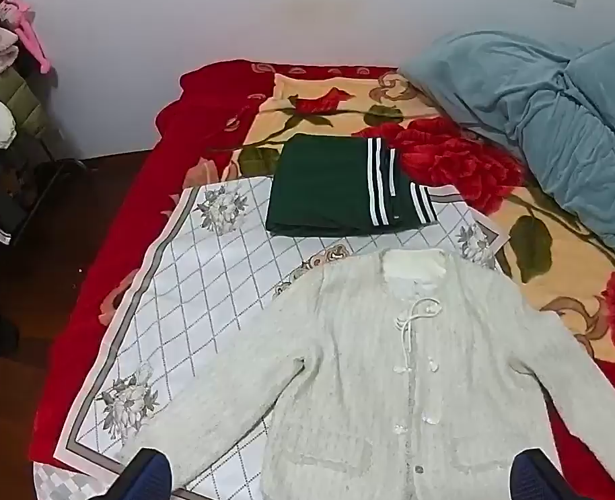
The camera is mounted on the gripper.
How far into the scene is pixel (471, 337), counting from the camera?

66.2 cm

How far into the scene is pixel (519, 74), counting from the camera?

85.6 cm

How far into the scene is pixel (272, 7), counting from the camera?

120.5 cm

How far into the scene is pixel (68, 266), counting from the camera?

146.6 cm

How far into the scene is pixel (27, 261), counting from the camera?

152.5 cm

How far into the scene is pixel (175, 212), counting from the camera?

94.7 cm

